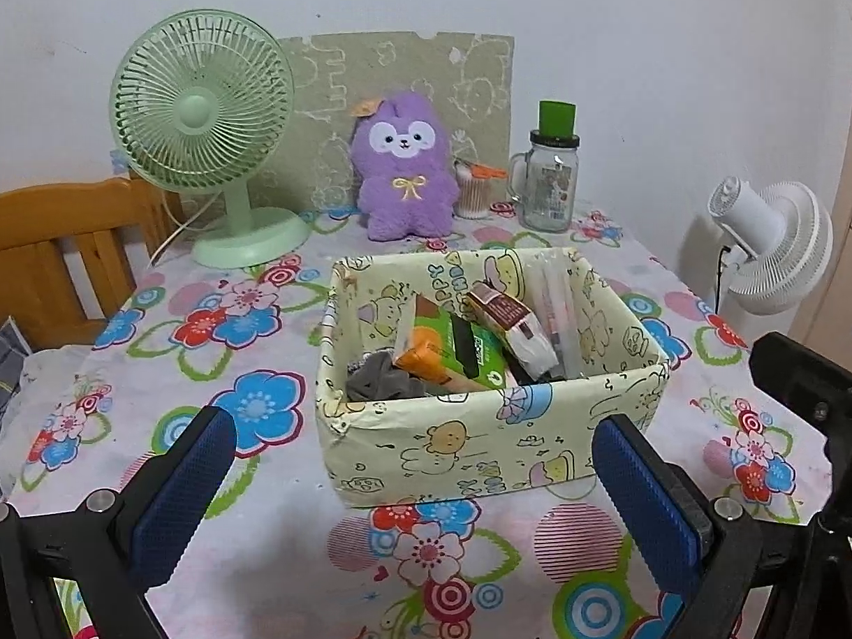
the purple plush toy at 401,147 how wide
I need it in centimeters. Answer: The physical width of the purple plush toy at 401,147 comes out to 12.7 centimeters.
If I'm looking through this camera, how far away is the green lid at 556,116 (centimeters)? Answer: The green lid at 556,116 has a depth from the camera of 52.5 centimeters.
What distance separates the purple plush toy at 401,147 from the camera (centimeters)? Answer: From the lens, the purple plush toy at 401,147 is about 55.9 centimeters away.
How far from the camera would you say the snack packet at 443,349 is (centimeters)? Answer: In this image, the depth of the snack packet at 443,349 is roughly 25.5 centimeters.
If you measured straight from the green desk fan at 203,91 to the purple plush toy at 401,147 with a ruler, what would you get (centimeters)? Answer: distance from the green desk fan at 203,91 to the purple plush toy at 401,147 is roughly 27.5 centimeters
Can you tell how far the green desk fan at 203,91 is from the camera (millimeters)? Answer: From the lens, the green desk fan at 203,91 is about 370 millimeters away.
